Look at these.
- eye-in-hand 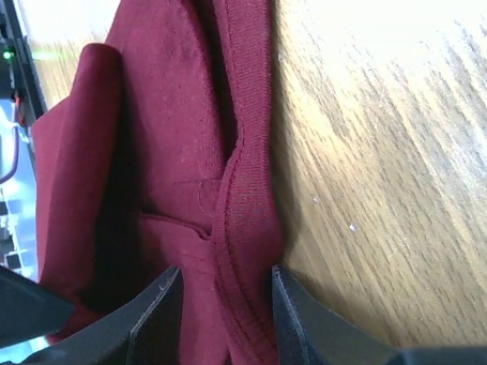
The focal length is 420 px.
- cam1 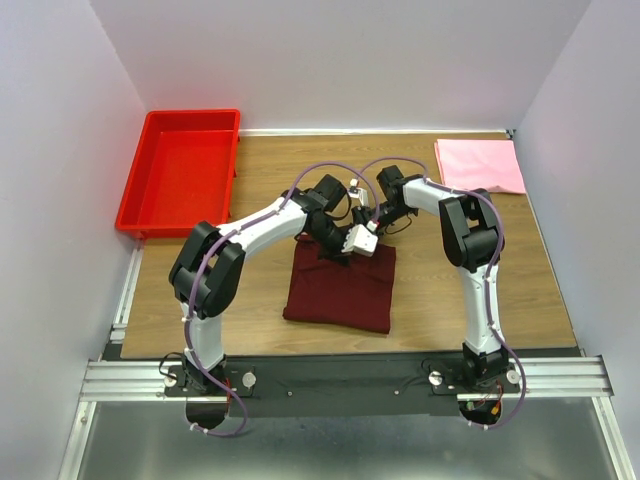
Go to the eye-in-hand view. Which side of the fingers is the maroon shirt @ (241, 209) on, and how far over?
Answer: right by 0.005m
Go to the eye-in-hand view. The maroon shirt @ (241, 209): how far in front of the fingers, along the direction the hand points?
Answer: 0.013m
